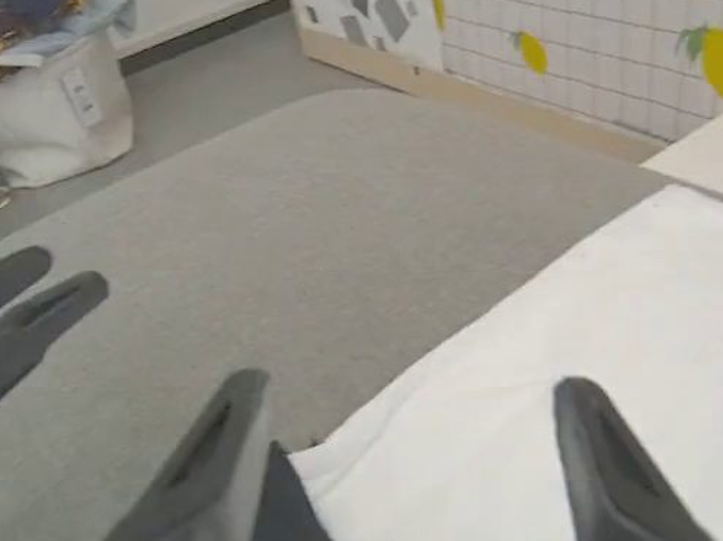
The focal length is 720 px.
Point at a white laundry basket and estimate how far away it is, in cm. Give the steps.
Position in the image: (45, 122)
Edge pixels: (23, 68), (74, 174)
Size in the image = sqrt((74 - 23)**2 + (174 - 68)**2) = 118 px
Actual size ~ 21.5 cm
Depth = focal length * actual size / size in the image = 720 * 21.5 / 118 = 131.2 cm
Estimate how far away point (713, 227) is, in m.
0.381
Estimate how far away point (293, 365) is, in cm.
35.5
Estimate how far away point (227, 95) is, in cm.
161.7
